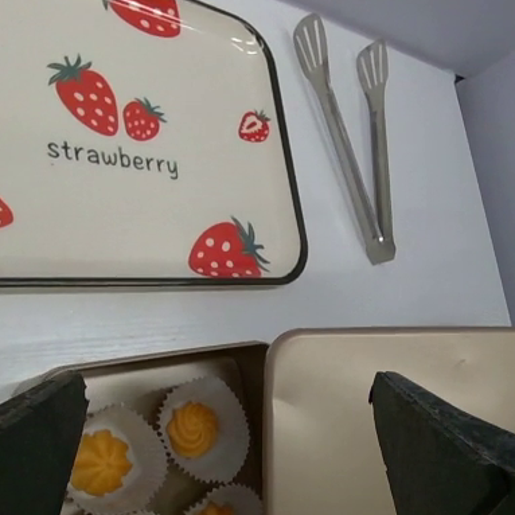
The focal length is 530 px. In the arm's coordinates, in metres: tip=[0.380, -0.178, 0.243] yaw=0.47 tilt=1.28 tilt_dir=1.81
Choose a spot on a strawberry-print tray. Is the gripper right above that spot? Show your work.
Strawberry-print tray: at (39, 137)
Where the gripper would land: (18, 441)
Offset right in the image ≈ -0.014 m (as if seen from straight overhead; perspective puts the point's pixel right of the landing spot)
Offset up in the image ≈ 0.208 m
Image right, in the arm's axes = (cos(yaw), sin(yaw)) = (cos(0.47), sin(0.47)) = (0.892, 0.453)
Image up, in the arm's axes = (-sin(yaw), cos(yaw)) = (-0.453, 0.892)
Move = offset right * image right + offset up * image up = -0.014 * (0.892, 0.453) + 0.208 * (-0.453, 0.892) = (-0.107, 0.179) m
Goal = tip + move = (0.380, -0.178) + (-0.107, 0.179) = (0.273, 0.001) m
Length of the move = sqrt((-0.107)^2 + 0.179^2) = 0.209 m
Lined up (within 0.02 m)? 0.209 >= 0.02, so no
